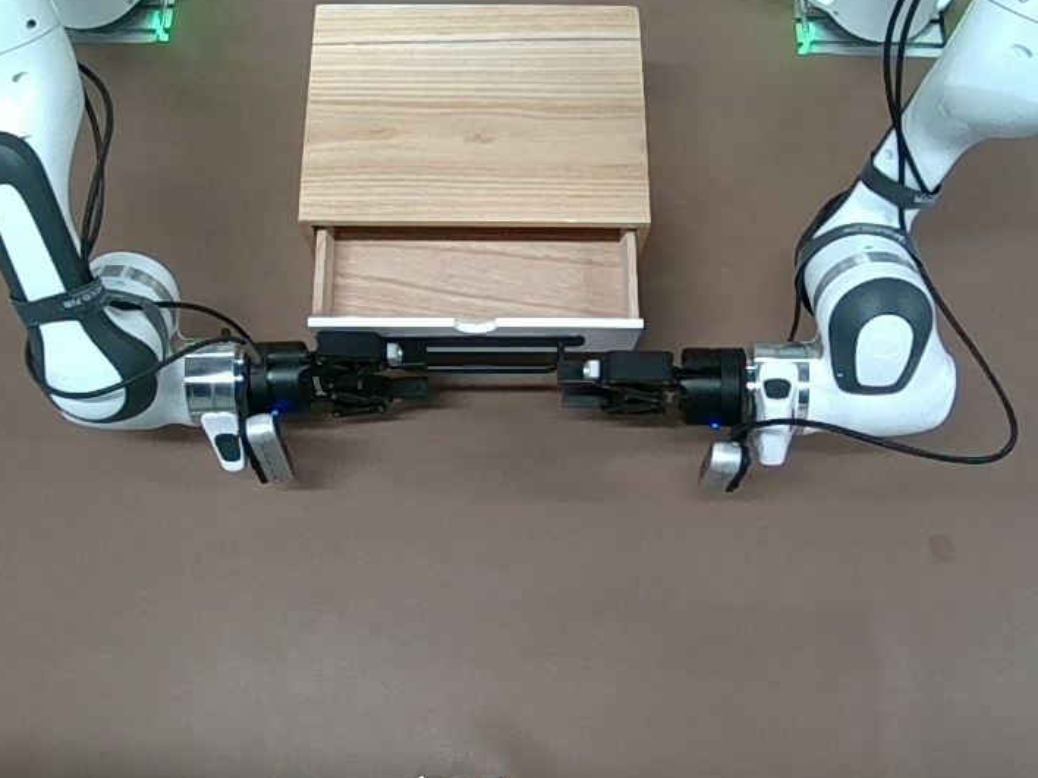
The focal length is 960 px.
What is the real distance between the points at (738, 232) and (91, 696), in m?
0.903
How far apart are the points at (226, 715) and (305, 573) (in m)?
0.163
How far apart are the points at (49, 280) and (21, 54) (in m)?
0.169
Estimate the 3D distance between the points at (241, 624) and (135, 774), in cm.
17.6
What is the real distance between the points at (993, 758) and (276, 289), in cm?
93.1
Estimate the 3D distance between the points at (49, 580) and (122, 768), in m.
0.214
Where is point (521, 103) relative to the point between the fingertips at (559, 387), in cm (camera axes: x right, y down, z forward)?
-3.4, -29.1, 5.4
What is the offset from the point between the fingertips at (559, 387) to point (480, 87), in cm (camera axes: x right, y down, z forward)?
-7.6, -30.9, 6.0
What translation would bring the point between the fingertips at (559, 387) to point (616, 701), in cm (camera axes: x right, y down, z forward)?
6.6, 33.0, 7.2
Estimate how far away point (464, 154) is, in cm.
96.5
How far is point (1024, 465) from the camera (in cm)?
108.1
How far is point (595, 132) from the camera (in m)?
0.971
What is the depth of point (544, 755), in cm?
98.1
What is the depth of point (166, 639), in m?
1.021
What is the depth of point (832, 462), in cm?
107.8
